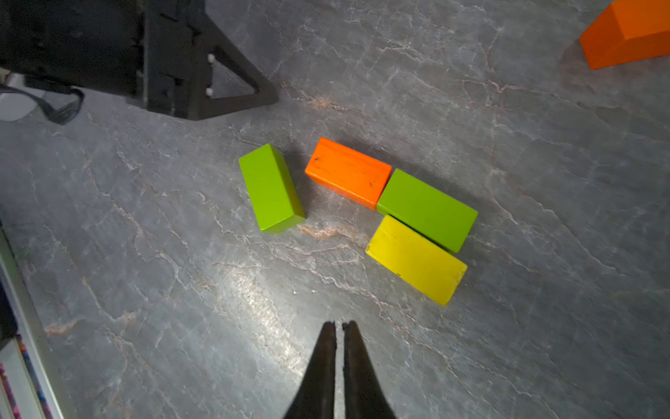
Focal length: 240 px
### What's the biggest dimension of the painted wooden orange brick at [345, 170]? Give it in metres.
0.059

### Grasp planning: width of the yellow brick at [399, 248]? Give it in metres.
0.029

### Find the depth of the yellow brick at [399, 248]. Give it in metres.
0.158

